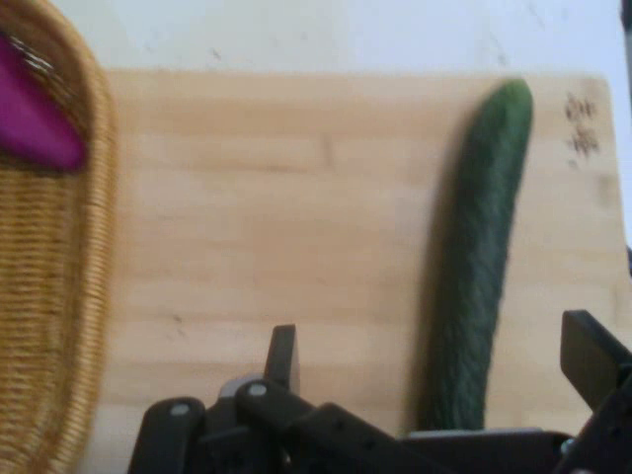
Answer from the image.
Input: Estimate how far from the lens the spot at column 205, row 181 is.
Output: 35.6 centimetres
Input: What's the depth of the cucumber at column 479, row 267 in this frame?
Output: 32.1 centimetres
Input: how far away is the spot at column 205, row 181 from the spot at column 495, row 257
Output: 17.1 centimetres
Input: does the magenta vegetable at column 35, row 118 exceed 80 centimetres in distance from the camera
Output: no
